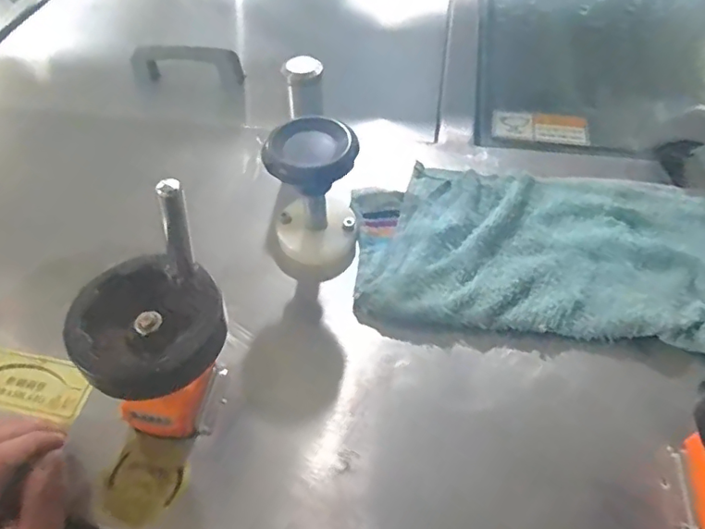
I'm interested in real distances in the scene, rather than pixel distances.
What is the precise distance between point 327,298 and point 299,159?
118mm

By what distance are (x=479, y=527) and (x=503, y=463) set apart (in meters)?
0.048

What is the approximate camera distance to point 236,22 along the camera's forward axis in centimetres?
142.6

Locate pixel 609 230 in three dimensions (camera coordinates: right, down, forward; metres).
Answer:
(0.220, -0.029, 0.479)

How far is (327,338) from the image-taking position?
0.426 metres

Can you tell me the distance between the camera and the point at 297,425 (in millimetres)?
396

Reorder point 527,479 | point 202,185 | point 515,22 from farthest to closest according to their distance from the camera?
point 515,22
point 202,185
point 527,479

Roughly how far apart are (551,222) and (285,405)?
0.937ft

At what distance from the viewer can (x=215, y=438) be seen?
1.222 feet

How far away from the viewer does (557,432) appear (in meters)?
0.397

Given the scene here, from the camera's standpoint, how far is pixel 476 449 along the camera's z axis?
40.3cm

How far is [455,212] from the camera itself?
0.494m

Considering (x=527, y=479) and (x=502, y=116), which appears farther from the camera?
(x=502, y=116)

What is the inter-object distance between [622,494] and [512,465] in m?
0.070

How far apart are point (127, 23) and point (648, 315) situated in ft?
3.879

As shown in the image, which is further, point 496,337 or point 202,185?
point 202,185

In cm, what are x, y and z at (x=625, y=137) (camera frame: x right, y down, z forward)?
(28.6, -13.4, 58.9)

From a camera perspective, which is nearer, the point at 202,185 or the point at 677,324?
the point at 677,324

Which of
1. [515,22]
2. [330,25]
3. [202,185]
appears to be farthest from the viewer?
[330,25]

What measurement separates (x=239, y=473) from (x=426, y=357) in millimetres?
165

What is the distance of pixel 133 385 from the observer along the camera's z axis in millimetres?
302

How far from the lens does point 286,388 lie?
1.330 feet

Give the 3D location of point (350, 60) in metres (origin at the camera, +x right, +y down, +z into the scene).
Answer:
(-0.008, -0.365, 0.953)
